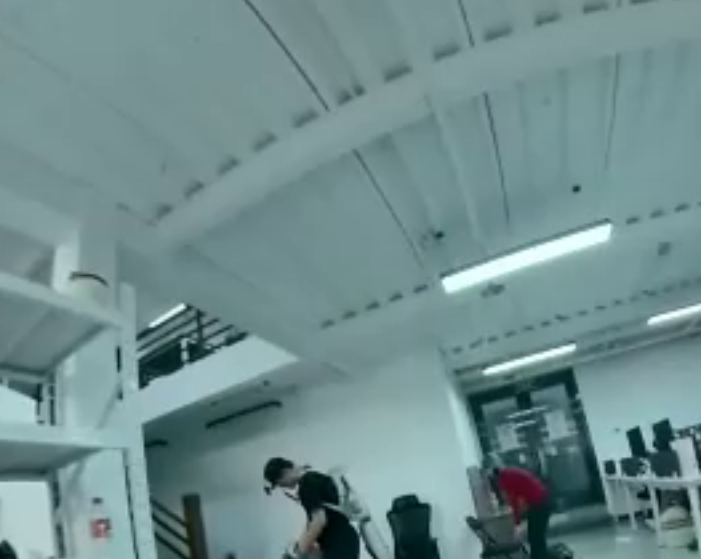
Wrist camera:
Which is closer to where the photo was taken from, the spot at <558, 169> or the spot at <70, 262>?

spot at <70, 262>

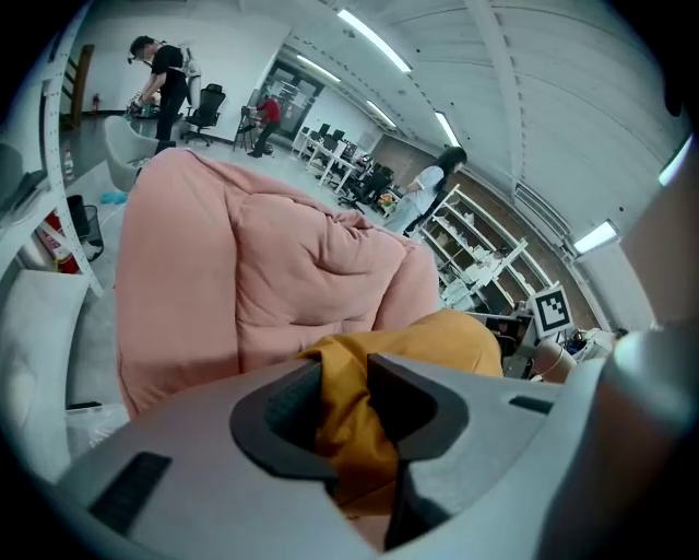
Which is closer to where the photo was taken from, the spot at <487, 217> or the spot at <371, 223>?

spot at <371, 223>

